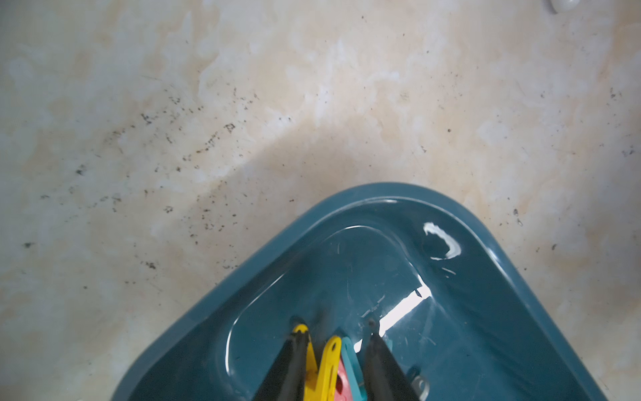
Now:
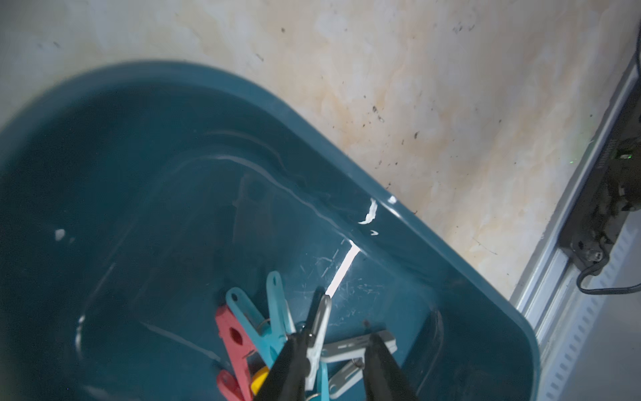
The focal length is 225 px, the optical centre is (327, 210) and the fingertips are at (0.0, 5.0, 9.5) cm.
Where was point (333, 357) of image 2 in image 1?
out of view
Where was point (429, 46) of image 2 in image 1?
[589, 164]
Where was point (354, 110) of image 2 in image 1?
[495, 208]
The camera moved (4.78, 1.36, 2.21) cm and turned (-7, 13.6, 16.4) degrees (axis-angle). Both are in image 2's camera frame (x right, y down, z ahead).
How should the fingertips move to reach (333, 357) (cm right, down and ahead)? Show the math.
Match in image 1: out of view, so can't triangulate
Depth by eye ≈ 14.9 cm
Right of the camera ≈ 0.3 cm
Down from the camera ≈ 9.0 cm
From the fingertips = (right, down, depth) − fingertips = (0.3, 9.0, 14.9) − (0.0, 5.0, 9.5) = (0.3, 4.0, 5.4) cm
Is that point where the fingertips would close? no
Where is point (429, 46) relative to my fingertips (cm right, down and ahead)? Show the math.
Match in image 1: (589, 164)
Lens distortion: small
Without the rotation = (589, 164) rotated by (7, -13.6, -16.4) degrees = (476, 92)
Shift in x = 476 − 429 = 47 px
Pixels from centre = 476 − 327 = 149 px
Depth = (focal length × move right − pixels from centre × move ahead) / shift = (225 × 4.78 − 149 × 2.21) / 47 = (1075.5 − 329.29) / 47 = 746.21 / 47 = 15.9 cm
Right of the camera ≈ 7.2 cm
Down from the camera ≈ -10.8 cm
From the fingertips = (right, down, depth) − fingertips = (7.2, -10.8, 15.9) − (0.0, 5.0, 9.5) = (7.2, -15.8, 6.4) cm
Is that point where the fingertips would close? no
